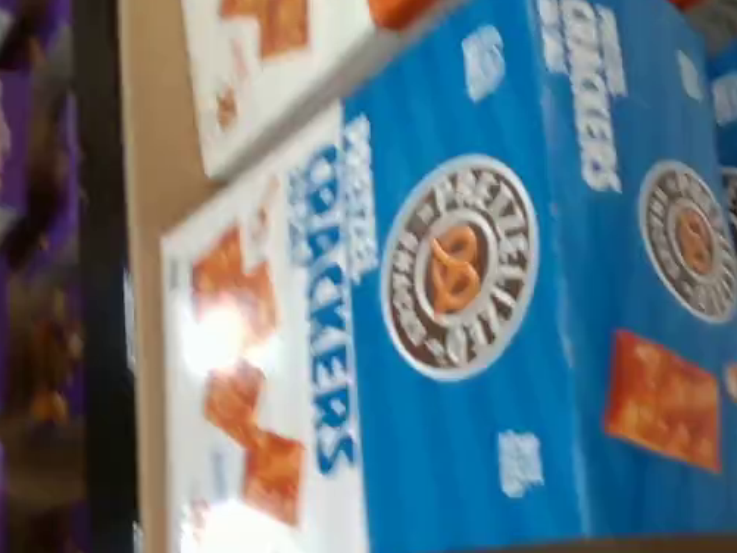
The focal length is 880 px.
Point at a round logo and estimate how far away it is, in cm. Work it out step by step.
Position in the image: (461, 255)
Endpoints: (425, 373), (493, 159)
Span in pixels = √((493 − 425)² + (373 − 159)²) = 225 px
Physical span ≈ 5.6 cm
Depth = focal length × physical span / span in pixels = 880 × 5.6 / 225 = 21.9 cm
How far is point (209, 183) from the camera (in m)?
0.394
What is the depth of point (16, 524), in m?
0.907
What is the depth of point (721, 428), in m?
0.206
